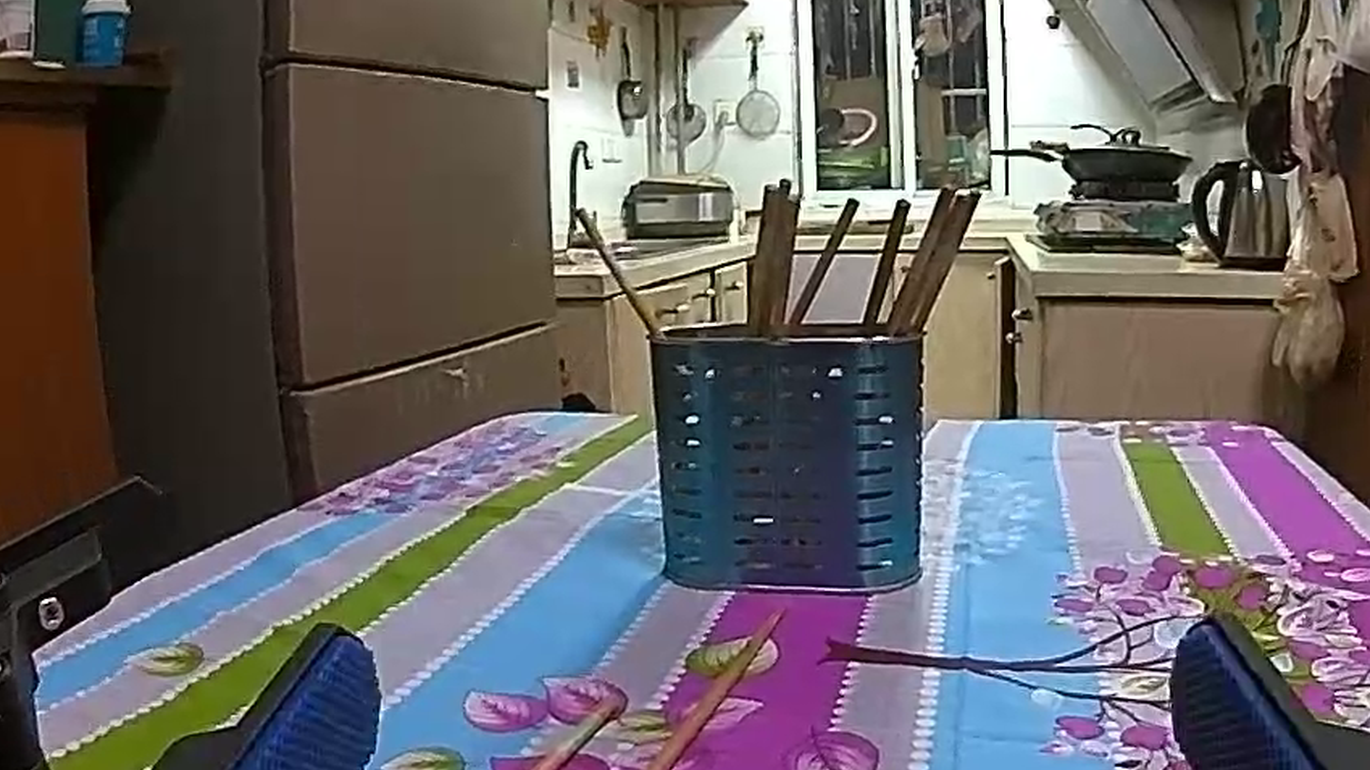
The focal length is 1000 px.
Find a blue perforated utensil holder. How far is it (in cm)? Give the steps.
Location: (791, 457)
Endpoints: (659, 457), (919, 463)
Span in the image = √((919 - 659)² + (463 - 457)²) = 260 px
Physical span ≈ 14.1 cm
Distance = focal length · physical span / span in the image = 1000 · 14.1 / 260 = 54.2 cm
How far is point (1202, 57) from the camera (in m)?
2.12
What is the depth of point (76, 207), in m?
0.89
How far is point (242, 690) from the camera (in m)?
0.40
